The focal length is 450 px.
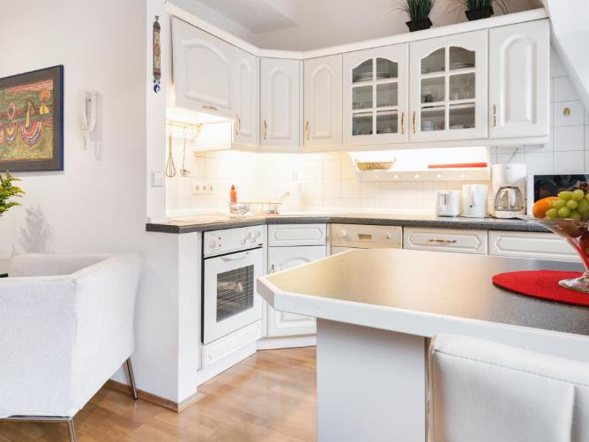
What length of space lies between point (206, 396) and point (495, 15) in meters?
3.29

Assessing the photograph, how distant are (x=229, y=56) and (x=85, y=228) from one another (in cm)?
150

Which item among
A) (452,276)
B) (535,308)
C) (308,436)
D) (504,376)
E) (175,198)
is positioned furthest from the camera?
(175,198)

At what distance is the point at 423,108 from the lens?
3285 mm

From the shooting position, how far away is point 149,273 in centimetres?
235

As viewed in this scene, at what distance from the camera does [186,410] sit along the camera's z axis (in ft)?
7.49

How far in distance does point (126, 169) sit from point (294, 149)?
5.04 feet

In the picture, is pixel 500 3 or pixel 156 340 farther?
pixel 500 3

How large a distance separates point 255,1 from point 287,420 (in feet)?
9.63

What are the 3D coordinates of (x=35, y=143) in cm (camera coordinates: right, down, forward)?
(-167, -50, 269)

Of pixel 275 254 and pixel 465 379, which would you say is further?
pixel 275 254

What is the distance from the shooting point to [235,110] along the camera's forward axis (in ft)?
10.3

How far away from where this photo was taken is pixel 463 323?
2.91 ft

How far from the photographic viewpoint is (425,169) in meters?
3.53

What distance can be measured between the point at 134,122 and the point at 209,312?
113 centimetres

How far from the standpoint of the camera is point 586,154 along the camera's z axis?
3.17 meters

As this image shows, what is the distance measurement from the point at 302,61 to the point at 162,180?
1.74m

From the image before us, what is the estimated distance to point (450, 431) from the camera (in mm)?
590

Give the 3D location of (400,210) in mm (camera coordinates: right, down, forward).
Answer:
(802, -89, 3649)

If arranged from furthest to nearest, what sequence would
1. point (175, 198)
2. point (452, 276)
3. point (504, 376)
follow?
point (175, 198), point (452, 276), point (504, 376)

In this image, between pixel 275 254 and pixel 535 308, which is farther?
pixel 275 254

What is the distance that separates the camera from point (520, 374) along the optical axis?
0.52 m

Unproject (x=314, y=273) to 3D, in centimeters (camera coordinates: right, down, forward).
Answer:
(5, 14, 128)
